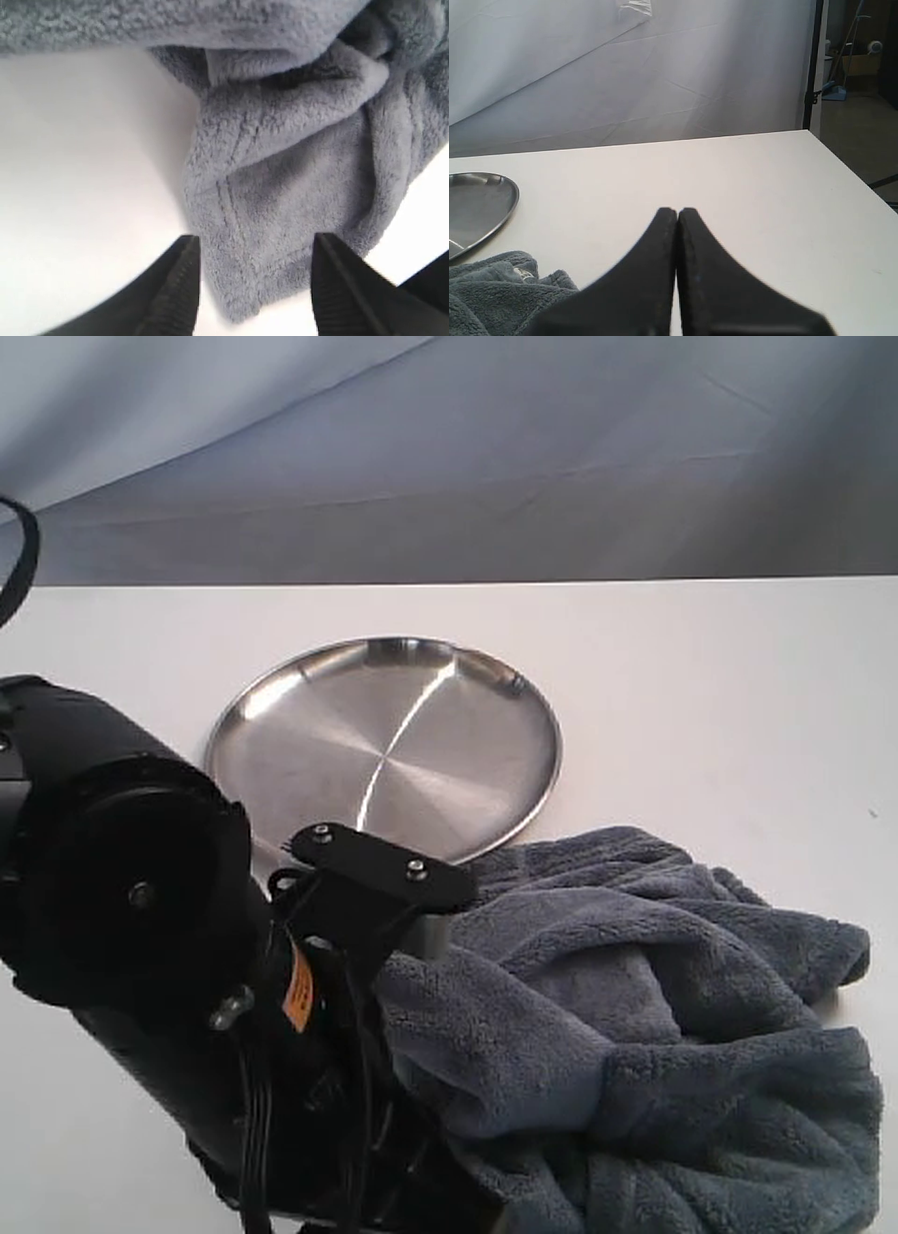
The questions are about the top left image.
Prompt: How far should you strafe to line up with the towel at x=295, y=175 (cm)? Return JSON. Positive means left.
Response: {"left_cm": -1.9}

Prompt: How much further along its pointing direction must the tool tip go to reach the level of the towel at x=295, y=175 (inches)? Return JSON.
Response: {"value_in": 3.3}

